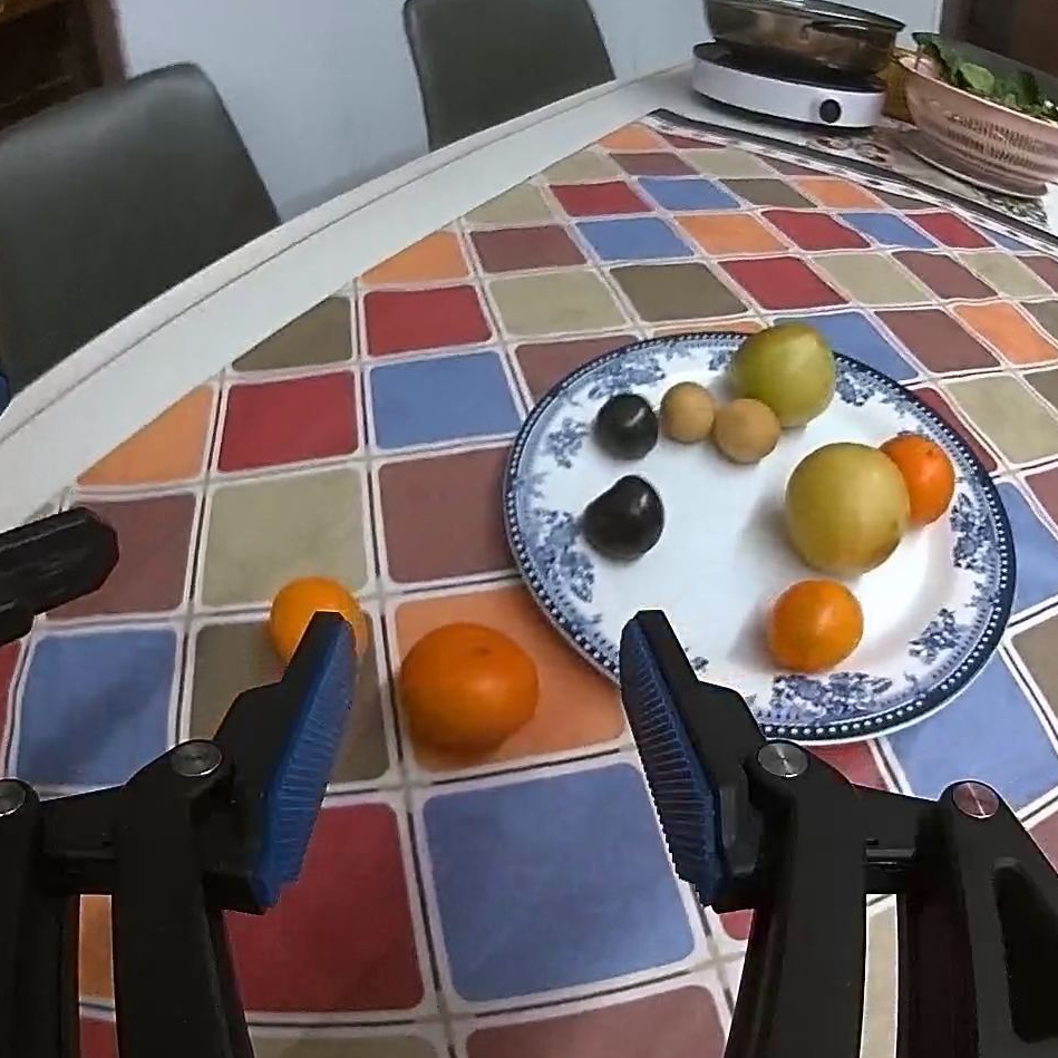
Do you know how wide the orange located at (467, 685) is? 4.2 cm
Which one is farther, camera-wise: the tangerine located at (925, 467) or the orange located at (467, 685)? the tangerine
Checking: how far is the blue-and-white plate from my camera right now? 22.0 cm
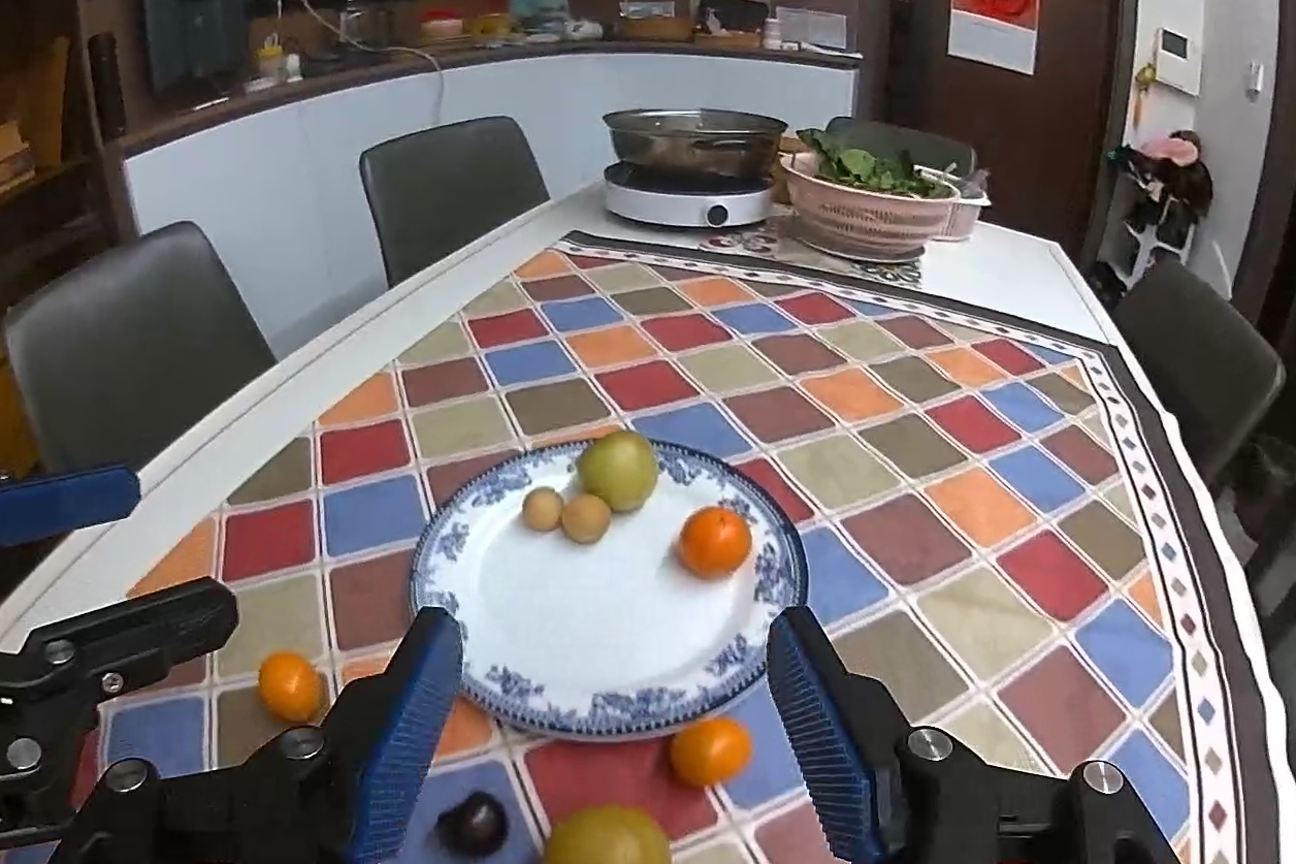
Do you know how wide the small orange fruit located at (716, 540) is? 4.0 cm
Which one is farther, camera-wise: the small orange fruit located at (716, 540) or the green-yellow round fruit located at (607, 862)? the small orange fruit
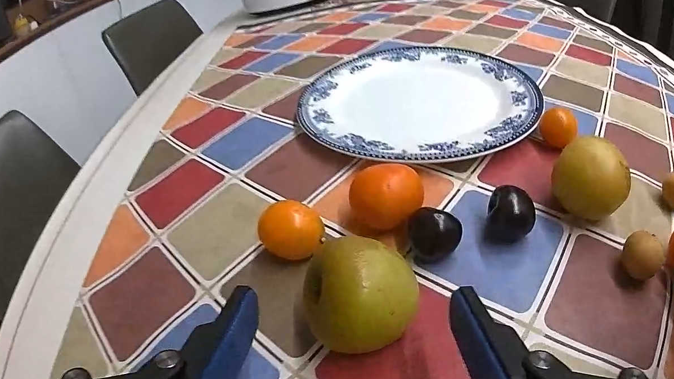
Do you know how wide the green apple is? 4.6 cm
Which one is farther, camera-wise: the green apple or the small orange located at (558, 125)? the small orange
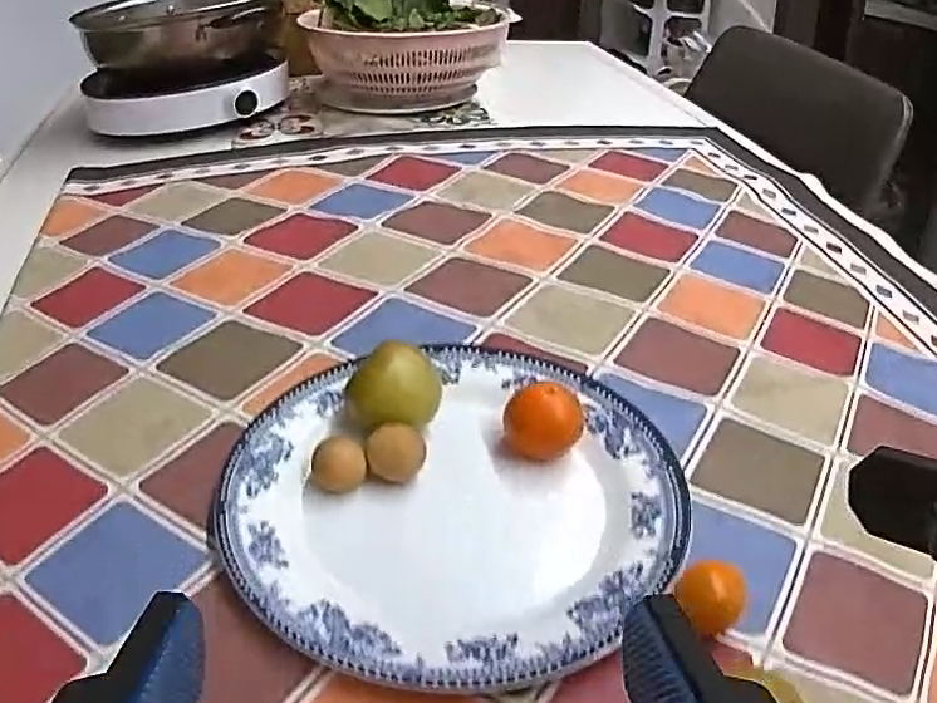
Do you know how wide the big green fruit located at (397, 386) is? 4.7 cm
